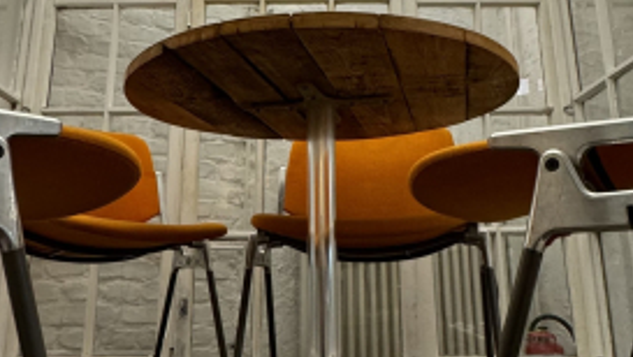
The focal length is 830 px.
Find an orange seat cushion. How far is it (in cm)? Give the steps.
Pixel: (121, 232)
Endpoints: (28, 232), (223, 235)
Span in the image = sqrt((223 - 28)**2 + (235 - 232)**2) = 195 px
Physical span ~ 39.1 cm
Depth = focal length * physical span / span in the image = 830 * 39.1 / 195 = 166.4 cm
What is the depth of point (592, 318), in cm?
237.0
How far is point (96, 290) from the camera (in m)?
2.439
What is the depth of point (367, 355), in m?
2.444
